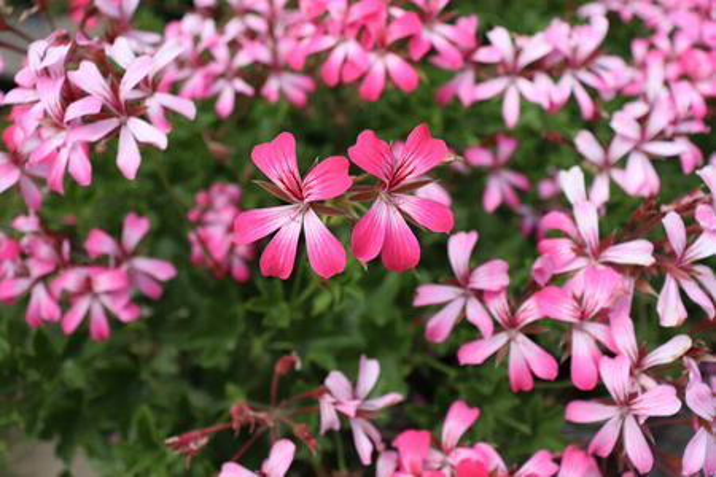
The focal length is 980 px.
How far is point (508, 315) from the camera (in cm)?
32.6
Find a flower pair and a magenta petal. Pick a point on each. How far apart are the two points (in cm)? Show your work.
Flower pair: pixel (334, 185), depth ≈ 26.5 cm
Magenta petal: pixel (322, 247), depth ≈ 27.0 cm
Difference across the image ≈ 1.7 cm
Depth difference = 27.0 − 26.5 = 0.5 cm
Distance = √(difference across the image² + depth difference²) = √(1.7² + 0.5²) = 1.8 cm
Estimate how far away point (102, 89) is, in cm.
31.0
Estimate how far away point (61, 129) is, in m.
0.319
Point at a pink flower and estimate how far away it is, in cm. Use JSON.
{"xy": [296, 212], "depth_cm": 27.6}
